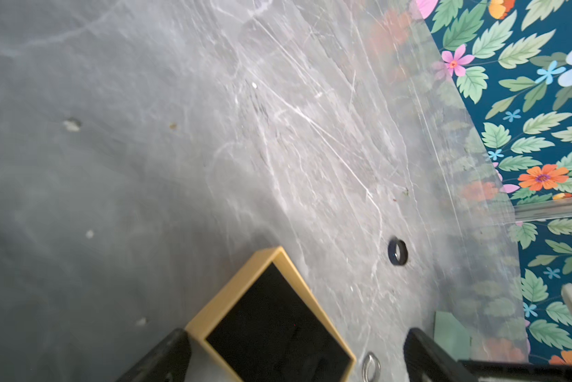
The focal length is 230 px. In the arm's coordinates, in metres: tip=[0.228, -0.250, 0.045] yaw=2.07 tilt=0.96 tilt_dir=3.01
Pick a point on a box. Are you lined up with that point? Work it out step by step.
Box: at (281, 377)
Where the gripper would land, going straight down: (286, 335)
Gap right in the image ~ -0.002 m
Gap up in the image ~ -0.015 m
Image right, in the arm's axes = (cos(yaw), sin(yaw)) = (cos(2.07), sin(2.07)) = (-0.479, 0.878)
Image up, in the arm's axes = (-sin(yaw), cos(yaw)) = (-0.878, -0.479)
Move = gap right * image right + gap up * image up = -0.002 * (-0.479, 0.878) + (-0.015) * (-0.878, -0.479) = (0.014, 0.005) m
New position = tip + move = (0.228, -0.250) + (0.014, 0.005) = (0.242, -0.245) m
Length of the move = sqrt(0.014**2 + 0.005**2) = 0.015 m
Lined up (within 0.02 m)? 0.015 < 0.02, so yes
